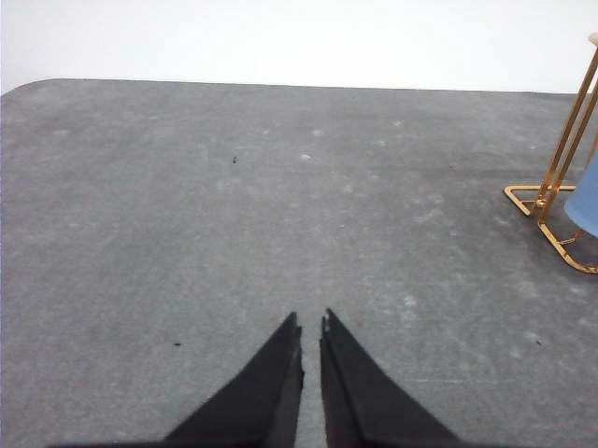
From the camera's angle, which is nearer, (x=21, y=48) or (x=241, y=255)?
(x=241, y=255)

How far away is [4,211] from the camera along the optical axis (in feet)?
1.185

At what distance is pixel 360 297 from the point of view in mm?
293

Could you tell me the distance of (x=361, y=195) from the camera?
1.346 ft

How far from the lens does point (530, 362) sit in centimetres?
25.3

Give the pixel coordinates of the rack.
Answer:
(546, 194)

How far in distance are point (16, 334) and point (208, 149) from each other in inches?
10.98

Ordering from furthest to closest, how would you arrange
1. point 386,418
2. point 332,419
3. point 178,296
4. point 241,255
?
point 241,255, point 178,296, point 332,419, point 386,418

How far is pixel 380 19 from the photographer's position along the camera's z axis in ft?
2.118

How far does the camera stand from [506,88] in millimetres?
709

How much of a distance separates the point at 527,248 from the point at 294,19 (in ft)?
1.594

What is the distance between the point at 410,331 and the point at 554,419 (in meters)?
0.086

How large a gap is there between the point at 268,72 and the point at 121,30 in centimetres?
22.7

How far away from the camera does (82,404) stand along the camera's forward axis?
0.716 ft

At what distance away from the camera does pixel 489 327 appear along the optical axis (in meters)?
0.275

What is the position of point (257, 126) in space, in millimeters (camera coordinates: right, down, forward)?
(-69, -125, 546)

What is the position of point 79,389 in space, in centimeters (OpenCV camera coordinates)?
(-12.2, 8.8, 22.6)

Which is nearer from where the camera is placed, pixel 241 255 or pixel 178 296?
pixel 178 296
